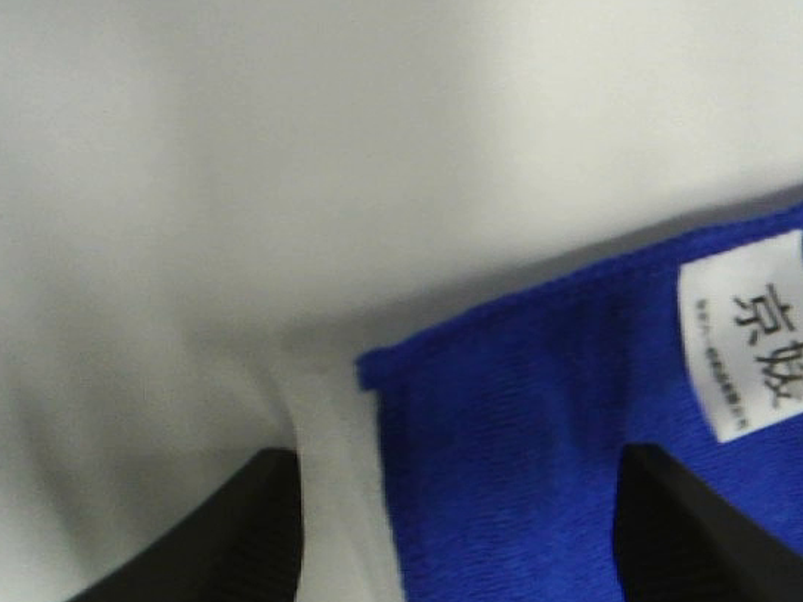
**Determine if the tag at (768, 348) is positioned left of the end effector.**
no

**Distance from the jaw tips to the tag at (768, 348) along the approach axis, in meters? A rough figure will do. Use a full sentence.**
In the gripper's forward direction, the gap from the tips to the tag at (768, 348) measures 0.02 m.

